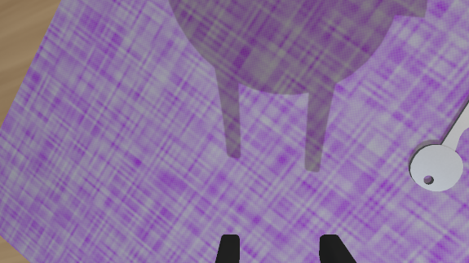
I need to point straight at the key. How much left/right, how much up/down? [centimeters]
right: 7.1; up: 2.8
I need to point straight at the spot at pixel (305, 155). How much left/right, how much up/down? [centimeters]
right: 1.5; up: 2.3
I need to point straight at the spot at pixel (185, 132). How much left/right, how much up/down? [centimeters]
left: 4.4; up: 3.2
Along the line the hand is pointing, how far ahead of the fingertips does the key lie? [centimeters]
2.7
